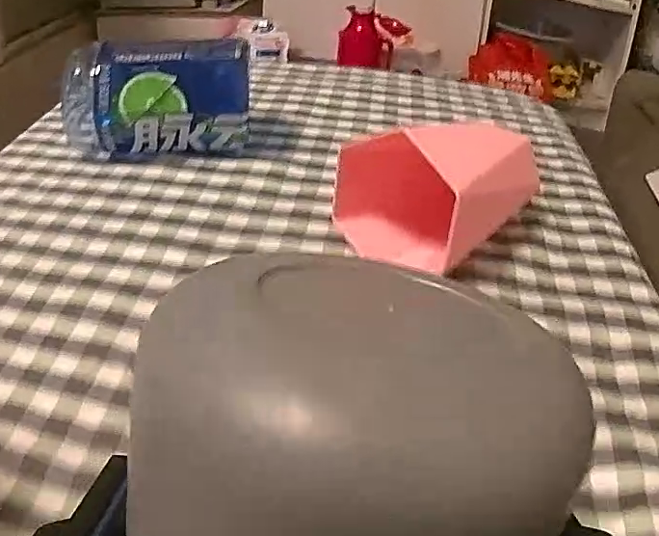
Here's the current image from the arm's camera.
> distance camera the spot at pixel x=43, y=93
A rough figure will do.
1.6 metres
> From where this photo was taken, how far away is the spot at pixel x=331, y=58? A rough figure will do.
1.8 metres
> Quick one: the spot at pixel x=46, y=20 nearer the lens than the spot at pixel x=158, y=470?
no
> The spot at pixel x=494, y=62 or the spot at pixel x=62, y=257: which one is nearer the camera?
the spot at pixel x=62, y=257
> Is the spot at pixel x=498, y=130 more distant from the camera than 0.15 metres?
yes
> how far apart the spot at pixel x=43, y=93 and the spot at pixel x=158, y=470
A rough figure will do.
1.9 metres
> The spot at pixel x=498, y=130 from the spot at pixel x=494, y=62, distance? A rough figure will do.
1.5 metres
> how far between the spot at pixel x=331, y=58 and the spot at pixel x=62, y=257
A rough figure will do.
1.7 metres
